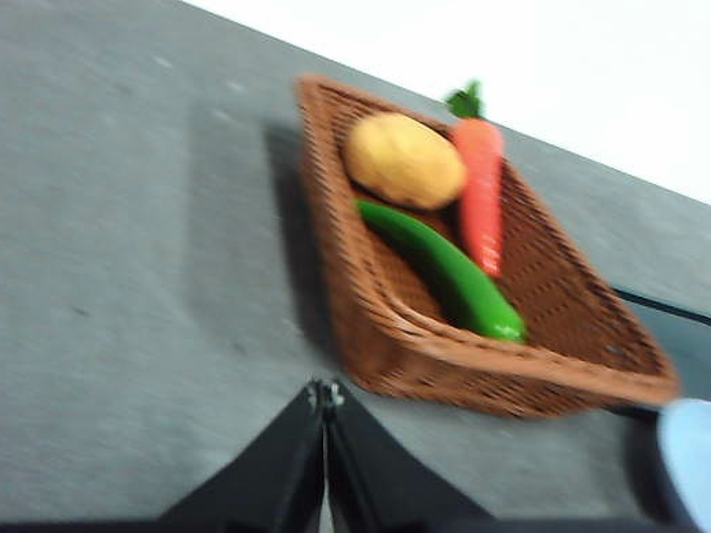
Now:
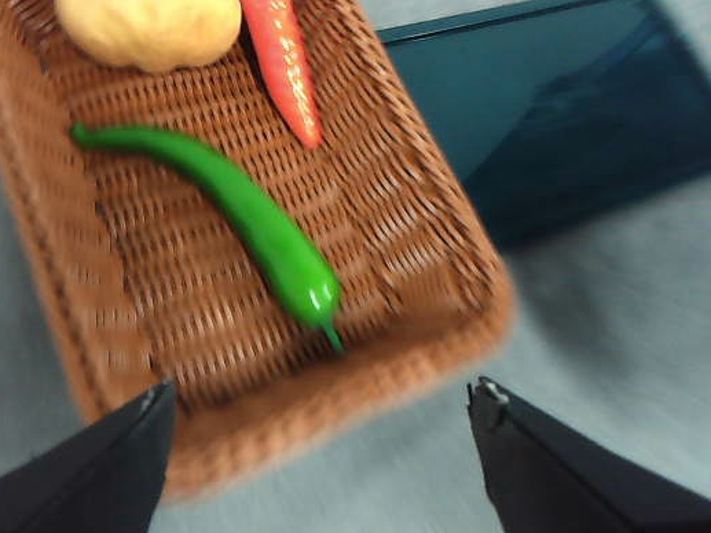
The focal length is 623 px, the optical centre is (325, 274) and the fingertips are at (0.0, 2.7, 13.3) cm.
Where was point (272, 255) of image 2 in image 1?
[470, 297]
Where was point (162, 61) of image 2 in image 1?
[405, 186]
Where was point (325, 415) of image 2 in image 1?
[517, 359]
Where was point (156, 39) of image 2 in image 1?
[411, 165]
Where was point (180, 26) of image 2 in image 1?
[429, 165]
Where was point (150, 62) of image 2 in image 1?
[395, 185]
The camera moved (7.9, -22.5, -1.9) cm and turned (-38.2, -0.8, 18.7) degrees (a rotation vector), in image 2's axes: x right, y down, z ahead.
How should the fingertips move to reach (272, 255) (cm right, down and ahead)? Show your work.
Same point in image 1: (470, 297)
Lens distortion: small
Without the rotation = (470, 297) rotated by (38.2, 0.8, -18.7) degrees = (437, -243)
Shift in y = -243 − 255 = -498 px
Pixels from centre = -243 − 274 = -517 px
Depth = (focal length × move down − pixels from centre × move ahead) / shift = (623 × (-22.5) − (-517) × (-1.9)) / (-498) = (-14017.5 − 982.3) / (-498) = -14999.8 / (-498) = 30.1 cm
Right of the camera = (x − centre x) × depth / focal length = (272 − 325) × 30.1 / 623 = -2.6 cm
Down from the camera = (y − centre y) × depth / focal length = (255 − 274) × 30.1 / 623 = -0.9 cm
Offset = (right, down, depth) − fingertips = (-2.6, -0.9, 30.1) − (0.0, 2.7, 13.3) = (-2.6, -3.6, 16.8) cm
Is that point where the fingertips would close? no
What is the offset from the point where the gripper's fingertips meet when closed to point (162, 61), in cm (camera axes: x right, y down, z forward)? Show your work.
Same point in image 1: (405, 186)
Lens distortion: small
Without the rotation = (405, 186) rotated by (38.2, 0.8, -18.7) degrees = (314, -407)
Shift in y = -407 − 61 = -468 px
Pixels from centre = -407 − 274 = -681 px
Depth = (focal length × move down − pixels from centre × move ahead) / shift = (623 × (-22.5) − (-681) × (-1.9)) / (-468) = (-14017.5 − 1293.9) / (-468) = -15311.4 / (-468) = 32.7 cm
Right of the camera = (x − centre x) × depth / focal length = (162 − 325) × 32.7 / 623 = -8.6 cm
Down from the camera = (y − centre y) × depth / focal length = (61 − 274) × 32.7 / 623 = -11.2 cm
Offset = (right, down, depth) − fingertips = (-8.6, -11.2, 32.7) − (0.0, 2.7, 13.3) = (-8.6, -13.9, 19.4) cm
Is that point where the fingertips would close? no
